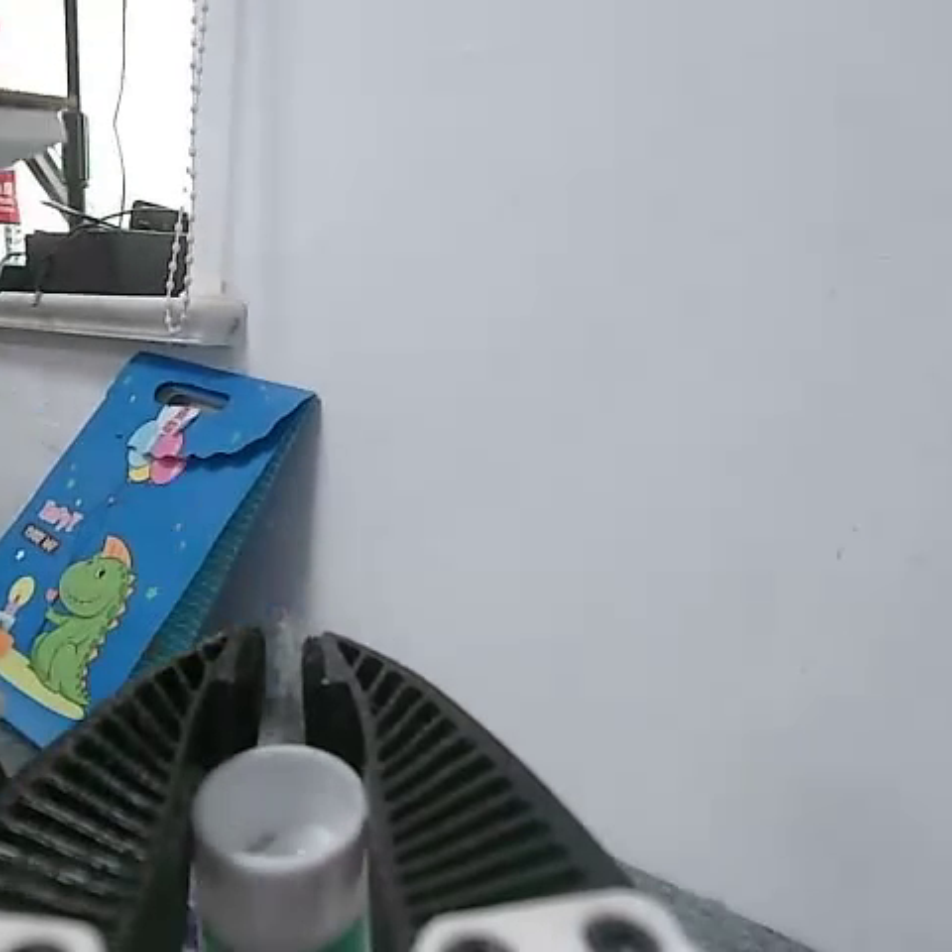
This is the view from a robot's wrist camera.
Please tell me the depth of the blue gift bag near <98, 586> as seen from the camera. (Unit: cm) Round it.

Seen from the camera, the blue gift bag near <98, 586> lies at a depth of 57 cm.

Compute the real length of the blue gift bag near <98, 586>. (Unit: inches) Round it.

Physically, the blue gift bag near <98, 586> is about 10 in in length.

